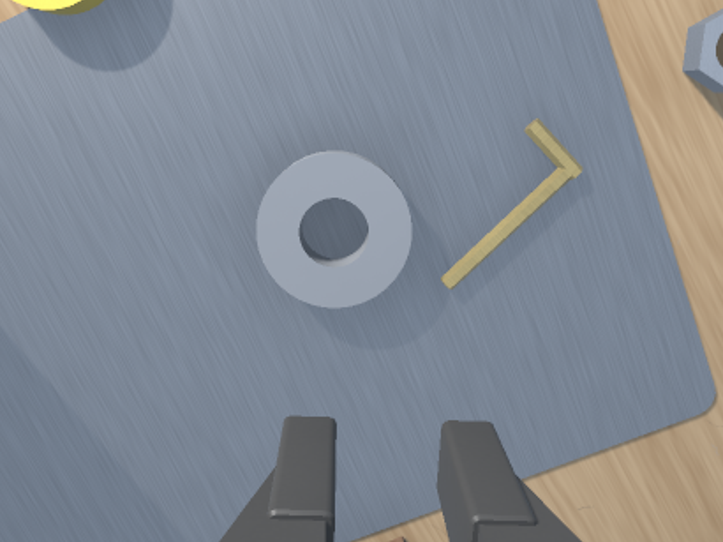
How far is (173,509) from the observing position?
38.1 centimetres

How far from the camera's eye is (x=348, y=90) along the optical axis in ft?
1.09

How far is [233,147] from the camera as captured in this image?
0.34m

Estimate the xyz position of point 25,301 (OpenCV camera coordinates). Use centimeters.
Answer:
(-16.8, 1.5, 35.4)

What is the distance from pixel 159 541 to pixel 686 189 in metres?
0.33

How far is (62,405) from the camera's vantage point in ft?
1.21

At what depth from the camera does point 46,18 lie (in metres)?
0.33

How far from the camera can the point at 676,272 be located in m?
0.35

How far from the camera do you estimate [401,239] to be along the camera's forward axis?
1.081 feet

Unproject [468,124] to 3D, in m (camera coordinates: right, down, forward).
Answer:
(0.049, -0.068, 0.337)

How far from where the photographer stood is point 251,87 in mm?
333
